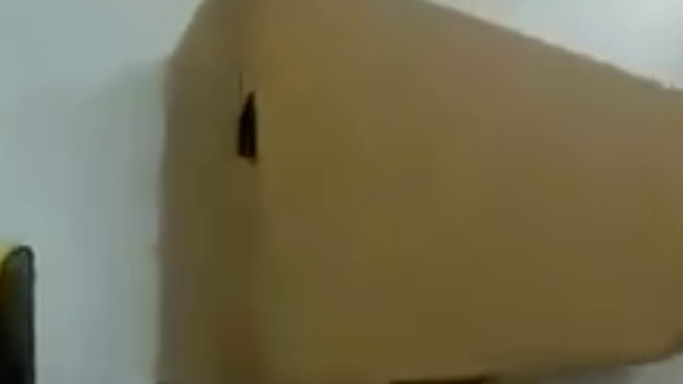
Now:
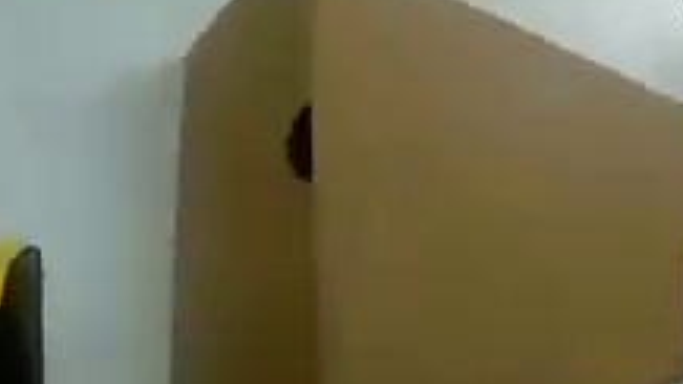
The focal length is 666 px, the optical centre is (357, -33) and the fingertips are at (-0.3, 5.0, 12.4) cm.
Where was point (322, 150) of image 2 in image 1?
[266, 131]
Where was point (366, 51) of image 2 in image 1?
[320, 47]
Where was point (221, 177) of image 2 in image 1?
[197, 168]
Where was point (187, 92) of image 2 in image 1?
[171, 90]
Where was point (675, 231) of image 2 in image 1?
[656, 210]
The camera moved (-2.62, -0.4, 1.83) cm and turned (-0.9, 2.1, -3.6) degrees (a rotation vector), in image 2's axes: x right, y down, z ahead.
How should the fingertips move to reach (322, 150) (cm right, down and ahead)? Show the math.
In image 1: (266, 131)
Lens distortion: small
With the camera's turn undone = (266, 131) rotated by (0.9, -2.1, 3.6) degrees = (232, 114)
Disparity in x = 232 - 322 = -90 px
Pixels from centre = 232 - 357 = -125 px
Depth = (focal length * move right - pixels from centre * move ahead) / disparity = (666 * (-2.62) - (-125) * 1.83) / (-90) = (-1744.92 - (-228.75)) / (-90) = -1516.17 / (-90) = 16.8 cm
Right of the camera ~ -0.9 cm
Down from the camera ~ 4.8 cm
From the fingertips = (right, down, depth) - fingertips = (-0.9, 4.8, 16.8) - (-0.3, 5.0, 12.4) = (-0.6, -0.2, 4.4) cm
Between the fingers? no
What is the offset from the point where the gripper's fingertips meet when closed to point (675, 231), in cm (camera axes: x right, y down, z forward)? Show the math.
In image 1: (656, 210)
Lens distortion: too large to triangulate
Estimated depth ~ 26.1 cm
Right of the camera ~ 14.5 cm
Down from the camera ~ 12.0 cm
From the fingertips = (right, down, depth) - fingertips = (14.5, 12.0, 26.1) - (-0.3, 5.0, 12.4) = (14.8, 7.0, 13.7) cm
Between the fingers? no
